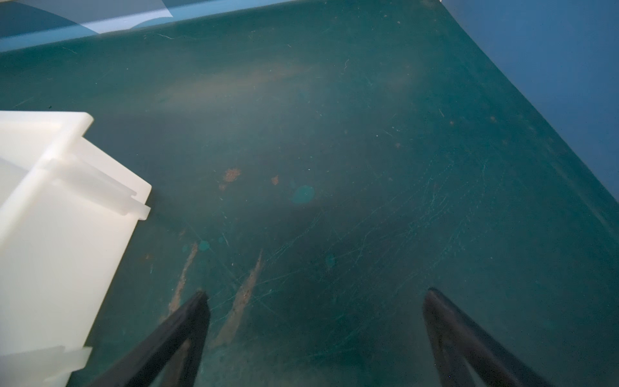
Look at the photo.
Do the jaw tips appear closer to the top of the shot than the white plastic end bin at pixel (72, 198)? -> no
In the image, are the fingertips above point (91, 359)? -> yes
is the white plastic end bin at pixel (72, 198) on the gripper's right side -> no
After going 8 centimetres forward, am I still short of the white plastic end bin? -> no
